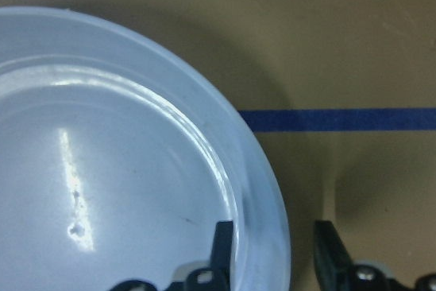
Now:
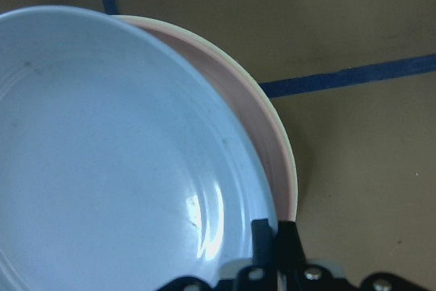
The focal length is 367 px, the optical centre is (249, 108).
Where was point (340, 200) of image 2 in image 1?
out of view
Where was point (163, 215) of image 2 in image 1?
out of view
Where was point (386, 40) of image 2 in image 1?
out of view
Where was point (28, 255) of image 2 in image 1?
out of view
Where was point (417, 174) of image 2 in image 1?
out of view
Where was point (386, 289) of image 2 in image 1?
on the gripper
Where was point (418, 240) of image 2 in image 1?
out of view
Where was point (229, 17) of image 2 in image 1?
out of view
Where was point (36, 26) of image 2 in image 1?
out of view
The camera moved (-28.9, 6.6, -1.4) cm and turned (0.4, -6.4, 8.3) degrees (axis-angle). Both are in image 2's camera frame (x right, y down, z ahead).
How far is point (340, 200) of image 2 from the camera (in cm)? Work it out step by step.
In image 1: out of view, so can't triangulate
Depth by eye ~ 23.1 cm
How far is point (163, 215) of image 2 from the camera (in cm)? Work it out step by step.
In image 1: out of view, so can't triangulate
Depth by eye ~ 20.2 cm
